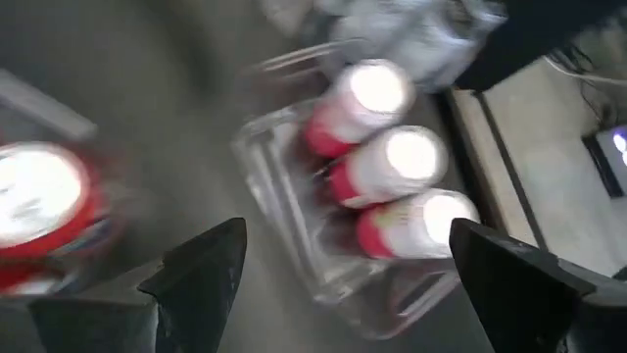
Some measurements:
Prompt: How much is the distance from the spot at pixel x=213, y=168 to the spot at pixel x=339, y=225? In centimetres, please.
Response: 15.7

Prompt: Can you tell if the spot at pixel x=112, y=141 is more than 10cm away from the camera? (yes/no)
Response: yes

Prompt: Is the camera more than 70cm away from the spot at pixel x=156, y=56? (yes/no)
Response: no

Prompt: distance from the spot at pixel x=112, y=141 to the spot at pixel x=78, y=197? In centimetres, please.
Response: 14.7

